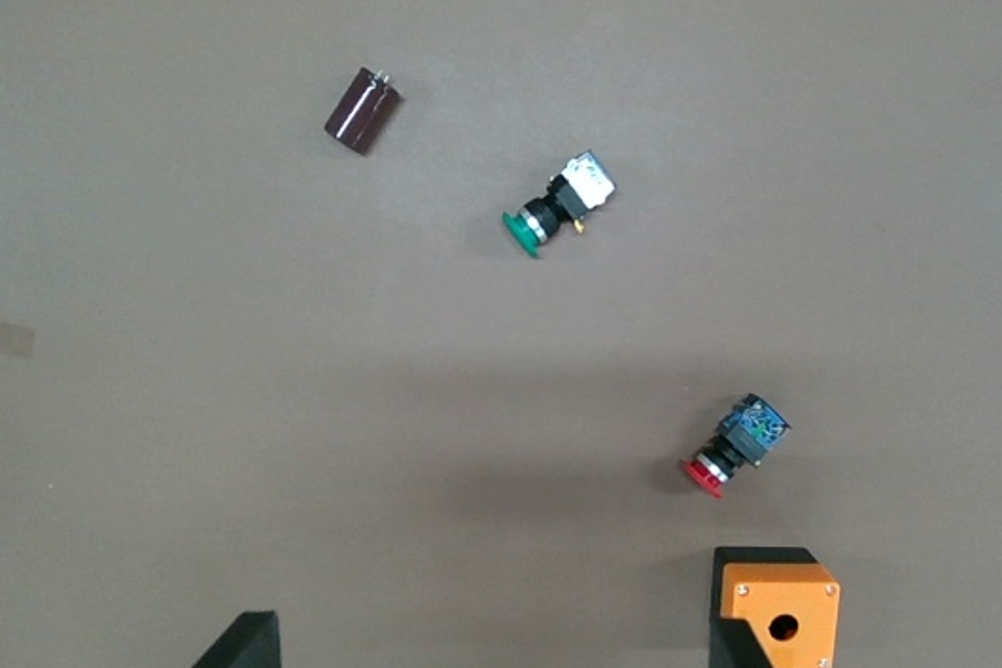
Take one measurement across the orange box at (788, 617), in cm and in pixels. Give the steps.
Physical size ≈ 8.1 cm
Endpoints: (723, 617), (836, 617)
Apparent size = 836 − 723 = 113 px
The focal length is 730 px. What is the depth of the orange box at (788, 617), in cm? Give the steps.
Depth = focal length × physical size ÷ apparent size = 730 × 8.1 ÷ 113 = 52.3 cm
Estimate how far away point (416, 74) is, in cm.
51.5
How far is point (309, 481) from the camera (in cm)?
56.9
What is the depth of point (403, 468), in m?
0.568
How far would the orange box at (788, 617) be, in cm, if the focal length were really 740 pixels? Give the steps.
Depth = focal length × physical size ÷ apparent size = 740 × 8.1 ÷ 113 = 53.0 cm
